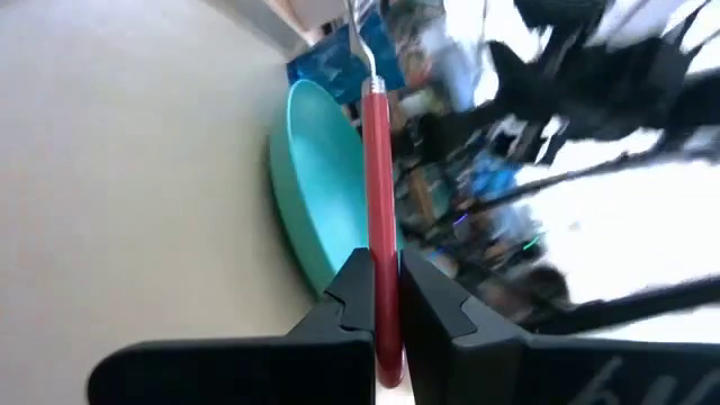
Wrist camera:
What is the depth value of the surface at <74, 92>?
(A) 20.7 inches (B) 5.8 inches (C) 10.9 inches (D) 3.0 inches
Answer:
B
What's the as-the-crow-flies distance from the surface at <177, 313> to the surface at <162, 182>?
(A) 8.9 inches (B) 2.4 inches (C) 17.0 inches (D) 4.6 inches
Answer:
B
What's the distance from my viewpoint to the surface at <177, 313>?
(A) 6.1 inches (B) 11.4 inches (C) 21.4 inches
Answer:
A
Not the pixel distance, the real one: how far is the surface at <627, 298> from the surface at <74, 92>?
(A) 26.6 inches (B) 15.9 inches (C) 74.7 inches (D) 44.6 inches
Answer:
A
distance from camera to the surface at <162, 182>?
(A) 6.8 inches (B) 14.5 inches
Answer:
A
